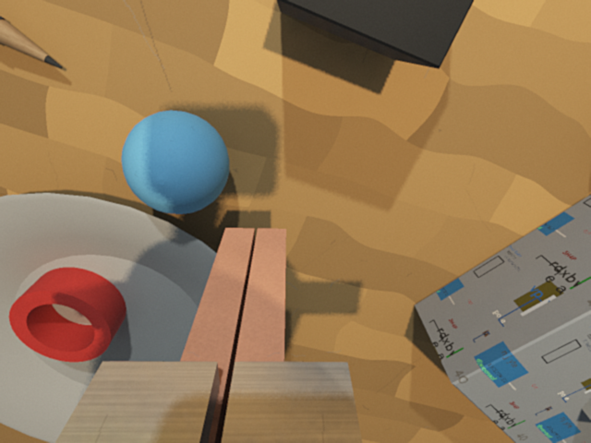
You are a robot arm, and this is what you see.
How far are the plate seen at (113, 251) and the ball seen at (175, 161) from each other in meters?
0.081 m
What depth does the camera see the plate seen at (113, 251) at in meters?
0.171 m
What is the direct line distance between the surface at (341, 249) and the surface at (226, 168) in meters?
0.077 m
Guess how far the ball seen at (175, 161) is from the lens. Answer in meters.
0.117 m
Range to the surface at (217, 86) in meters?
0.142 m
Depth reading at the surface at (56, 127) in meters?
0.149 m
